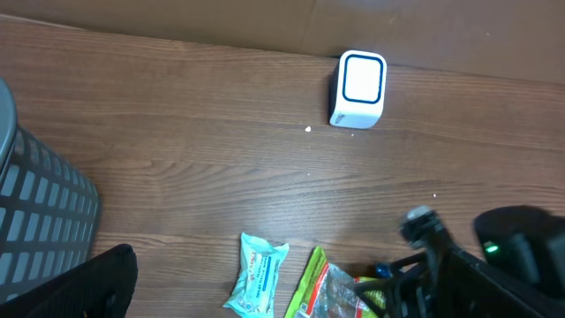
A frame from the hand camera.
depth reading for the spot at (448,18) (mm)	506
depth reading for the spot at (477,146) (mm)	597
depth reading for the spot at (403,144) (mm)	575
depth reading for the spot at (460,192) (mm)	561
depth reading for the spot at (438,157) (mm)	577
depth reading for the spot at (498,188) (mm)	575
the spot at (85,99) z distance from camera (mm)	512
